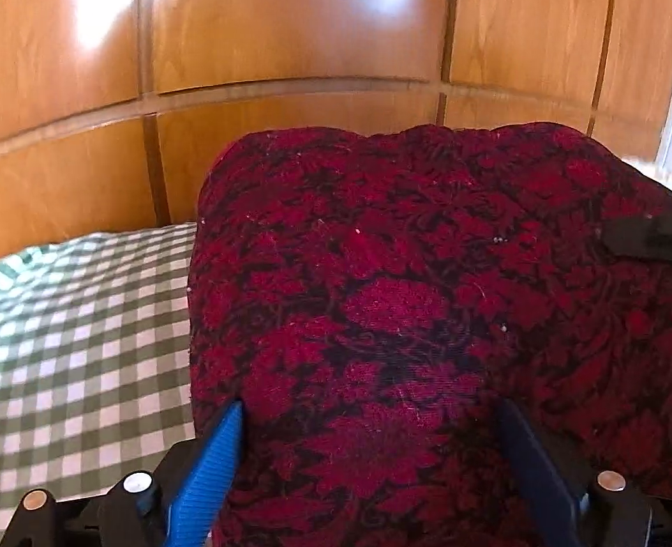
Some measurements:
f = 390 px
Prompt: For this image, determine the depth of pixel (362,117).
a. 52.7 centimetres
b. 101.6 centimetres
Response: a

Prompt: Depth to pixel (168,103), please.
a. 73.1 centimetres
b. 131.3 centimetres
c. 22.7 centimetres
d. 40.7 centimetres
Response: d

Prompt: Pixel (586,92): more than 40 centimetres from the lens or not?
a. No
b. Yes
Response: b

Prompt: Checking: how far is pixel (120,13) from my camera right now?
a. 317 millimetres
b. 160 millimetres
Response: a

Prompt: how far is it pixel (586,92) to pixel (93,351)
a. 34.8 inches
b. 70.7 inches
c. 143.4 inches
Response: a

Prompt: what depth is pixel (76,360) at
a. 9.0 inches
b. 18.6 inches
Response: a

